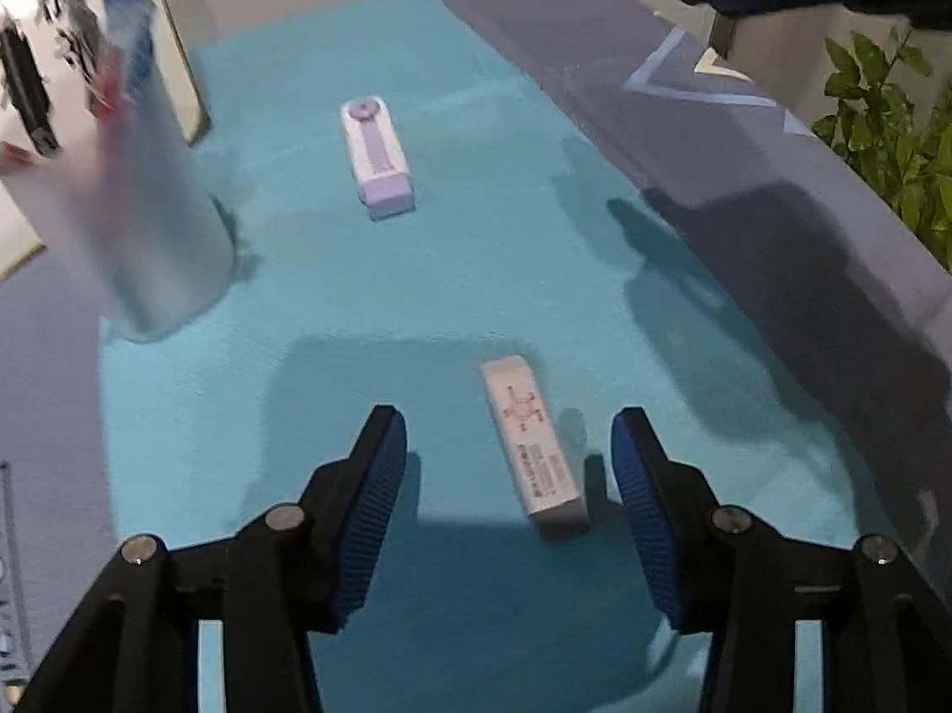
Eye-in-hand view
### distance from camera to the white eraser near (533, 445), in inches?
Close to 5.9 in.

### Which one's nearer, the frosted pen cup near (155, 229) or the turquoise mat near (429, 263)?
The frosted pen cup is closer.

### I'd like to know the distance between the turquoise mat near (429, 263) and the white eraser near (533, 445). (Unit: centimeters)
Straight line: 8.7 cm.

